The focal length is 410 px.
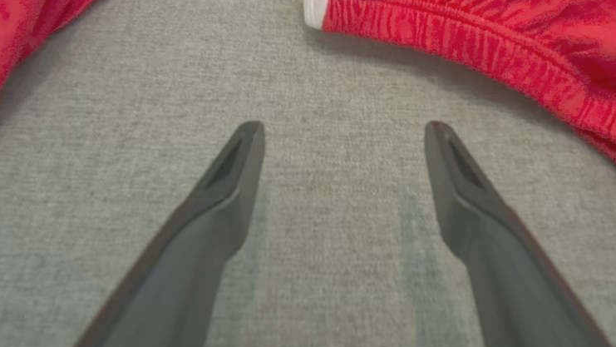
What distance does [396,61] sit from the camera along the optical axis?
0.15 meters

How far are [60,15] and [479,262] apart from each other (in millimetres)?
175

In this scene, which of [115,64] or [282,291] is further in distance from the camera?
[115,64]

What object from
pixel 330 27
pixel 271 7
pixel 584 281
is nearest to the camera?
pixel 584 281

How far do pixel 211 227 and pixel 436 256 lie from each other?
0.07m

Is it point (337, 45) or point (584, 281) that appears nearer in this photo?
point (584, 281)

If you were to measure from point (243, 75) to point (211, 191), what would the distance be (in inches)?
3.14

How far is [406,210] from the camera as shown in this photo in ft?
0.41

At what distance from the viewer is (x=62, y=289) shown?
11.6 centimetres

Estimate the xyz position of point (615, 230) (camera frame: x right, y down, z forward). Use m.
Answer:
(0.095, 0.018, 0.122)

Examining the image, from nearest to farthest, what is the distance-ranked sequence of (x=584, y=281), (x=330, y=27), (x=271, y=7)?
(x=584, y=281) < (x=330, y=27) < (x=271, y=7)

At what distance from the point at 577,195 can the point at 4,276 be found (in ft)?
0.56

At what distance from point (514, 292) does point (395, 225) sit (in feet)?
0.19

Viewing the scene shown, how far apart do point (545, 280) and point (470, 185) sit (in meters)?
0.02

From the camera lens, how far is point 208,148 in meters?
0.14

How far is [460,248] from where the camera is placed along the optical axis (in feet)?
0.28

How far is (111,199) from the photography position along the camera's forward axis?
12.8cm

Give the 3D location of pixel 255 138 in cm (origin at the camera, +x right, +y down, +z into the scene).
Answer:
(-1.2, -0.9, 9.7)

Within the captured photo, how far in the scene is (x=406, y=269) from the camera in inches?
4.63

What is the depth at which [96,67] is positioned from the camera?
0.15 meters

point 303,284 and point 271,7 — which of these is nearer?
point 303,284

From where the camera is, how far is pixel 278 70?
0.15 m

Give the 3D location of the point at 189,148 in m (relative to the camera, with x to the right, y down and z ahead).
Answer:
(-0.039, -0.009, 0.136)
